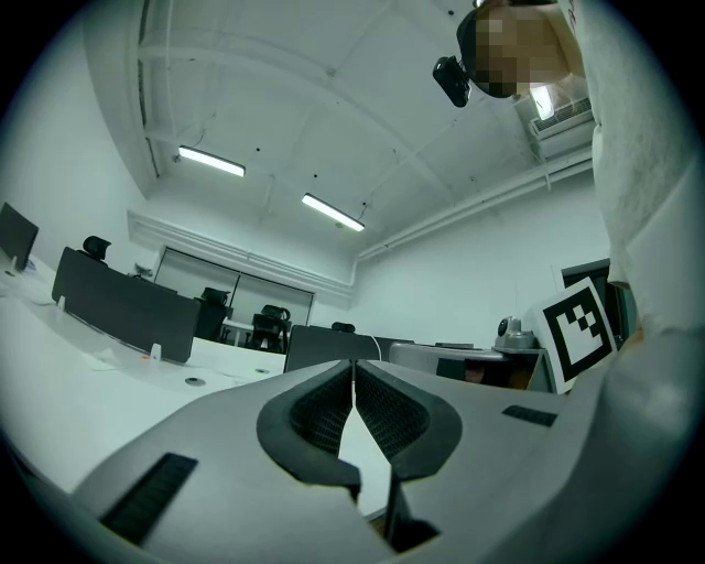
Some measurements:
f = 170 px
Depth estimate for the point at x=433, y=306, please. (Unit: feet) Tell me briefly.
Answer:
The point at x=433, y=306 sits about 8.3 feet away.
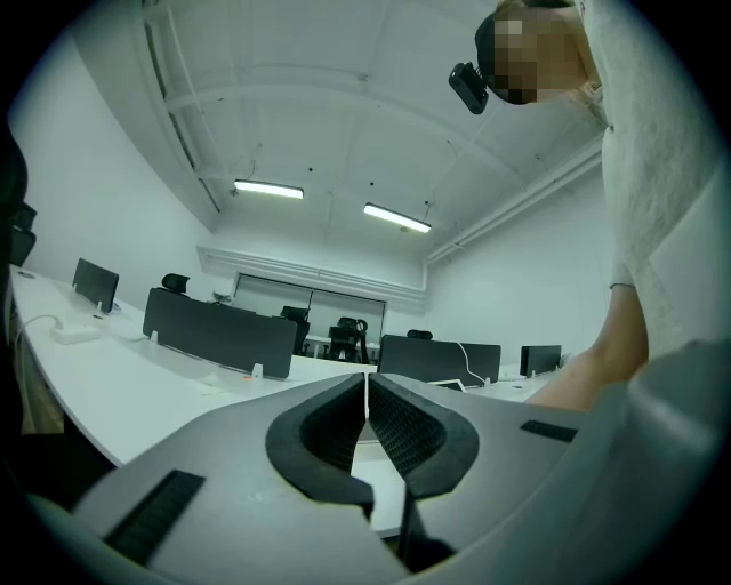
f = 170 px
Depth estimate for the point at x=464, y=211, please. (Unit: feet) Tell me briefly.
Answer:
The point at x=464, y=211 sits about 9.3 feet away.
